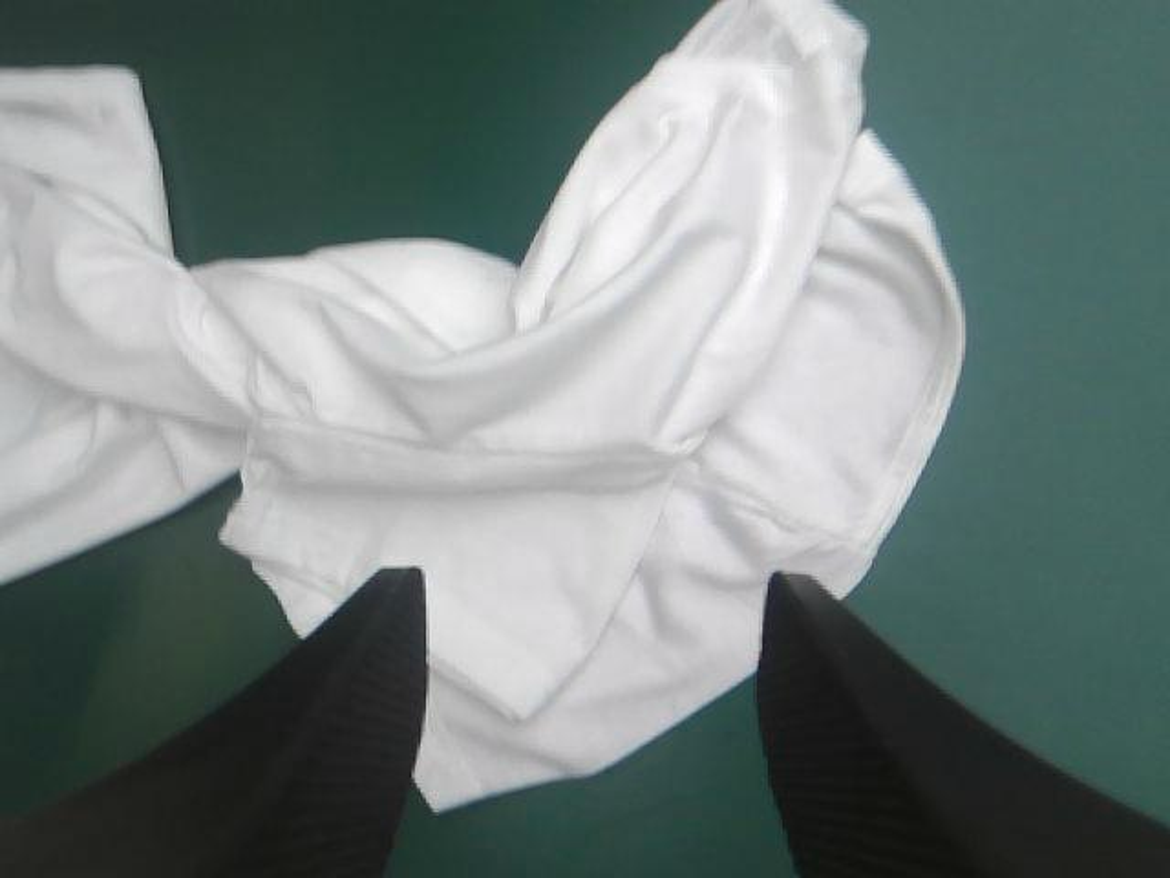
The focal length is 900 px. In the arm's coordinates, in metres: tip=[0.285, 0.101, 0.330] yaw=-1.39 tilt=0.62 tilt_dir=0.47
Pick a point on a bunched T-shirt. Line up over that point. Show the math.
Bunched T-shirt: at (606, 405)
Spot straight below the gripper: (703, 616)
Offset right in the image ~ -0.040 m
Offset up in the image ~ 0.087 m
Image right, in the arm's axes = (cos(yaw), sin(yaw)) = (cos(-1.39), sin(-1.39)) = (0.180, -0.984)
Image up, in the arm's axes = (-sin(yaw), cos(yaw)) = (0.984, 0.180)
Move = offset right * image right + offset up * image up = -0.040 * (0.180, -0.984) + 0.087 * (0.984, 0.180) = (0.078, 0.055) m
New position = tip + move = (0.285, 0.101) + (0.078, 0.055) = (0.363, 0.156) m
Length of the move = sqrt(0.078**2 + 0.055**2) = 0.095 m
Lined up already (within 0.02 m)? 0.095 >= 0.02, so no
